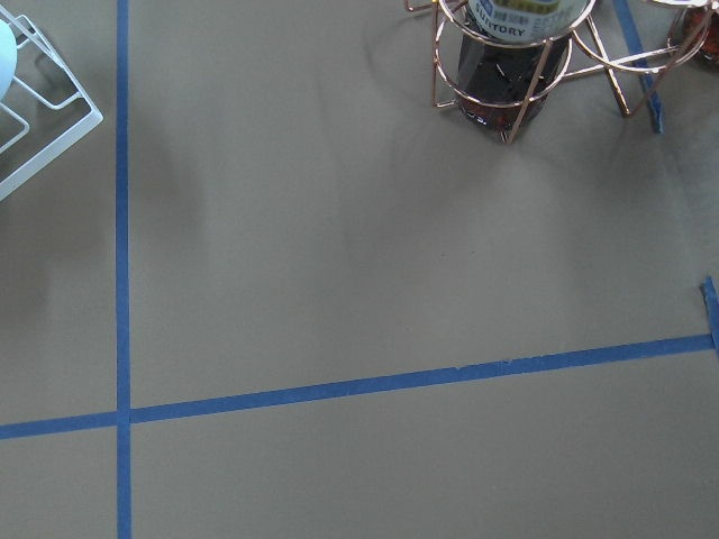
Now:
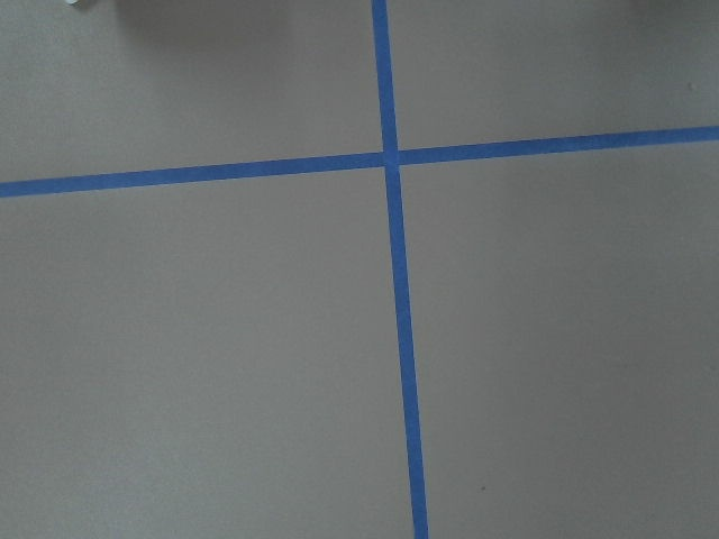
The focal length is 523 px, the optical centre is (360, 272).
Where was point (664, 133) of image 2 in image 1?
[385, 379]
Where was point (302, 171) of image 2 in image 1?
[44, 432]
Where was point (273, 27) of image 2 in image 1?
[34, 302]
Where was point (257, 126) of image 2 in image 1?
[11, 391]
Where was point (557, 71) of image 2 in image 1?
[278, 325]
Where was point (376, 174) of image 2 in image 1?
[109, 433]
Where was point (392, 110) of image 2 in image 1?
[127, 371]
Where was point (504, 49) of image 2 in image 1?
[230, 308]
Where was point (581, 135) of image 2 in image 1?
[302, 386]
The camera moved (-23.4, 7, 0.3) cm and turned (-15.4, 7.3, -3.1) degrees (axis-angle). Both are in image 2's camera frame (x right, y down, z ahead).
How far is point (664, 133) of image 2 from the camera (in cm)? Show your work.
Match in image 1: (385, 379)
Lens distortion: small
Without the rotation = (385, 379) rotated by (15.4, -7.3, 3.1) degrees = (316, 236)
Disparity in x = 316 − 664 = -348 px
Pixels from centre = 316 − 360 = -44 px
Depth = (focal length × move right − pixels from centre × move ahead) / disparity = (523 × (-23.4) − (-44) × 0.3) / (-348) = (-12238.2 − (-13.2)) / (-348) = -12225 / (-348) = 35.1 cm
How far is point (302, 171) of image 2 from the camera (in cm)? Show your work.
Match in image 1: (44, 432)
Lens distortion: small
Without the rotation = (44, 432) rotated by (15.4, -7.3, 3.1) degrees = (-44, 274)
Disparity in x = -44 − 302 = -346 px
Pixels from centre = -44 − 360 = -404 px
Depth = (focal length × move right − pixels from centre × move ahead) / disparity = (523 × (-23.4) − (-404) × 0.3) / (-346) = (-12238.2 − (-121.2)) / (-346) = -12117 / (-346) = 35.0 cm
